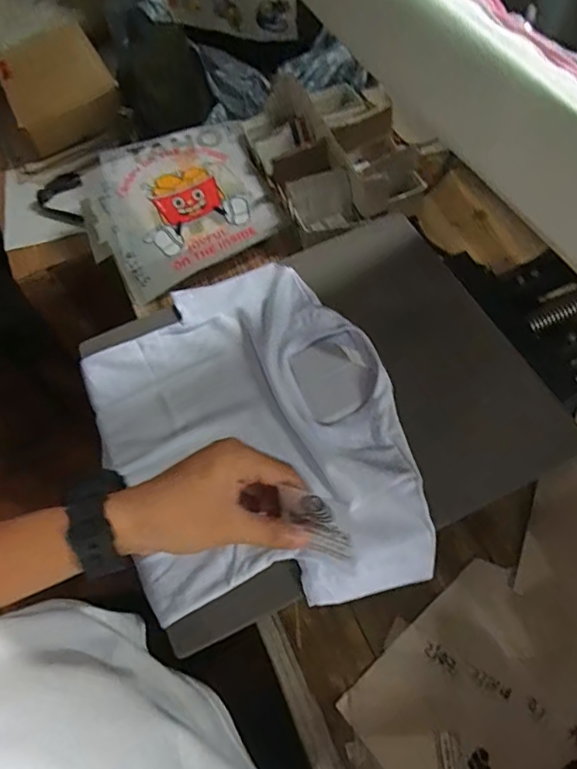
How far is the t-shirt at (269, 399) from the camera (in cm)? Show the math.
Opposite edges: (223, 280), (320, 606)
Physical size ≈ 36.7 cm
Size in the image = √((320 - 223)² + (606 - 280)²) = 340 px
Focal length ≈ 540 px
Depth = focal length · physical size / size in the image = 540 · 36.7 / 340 = 58.3 cm
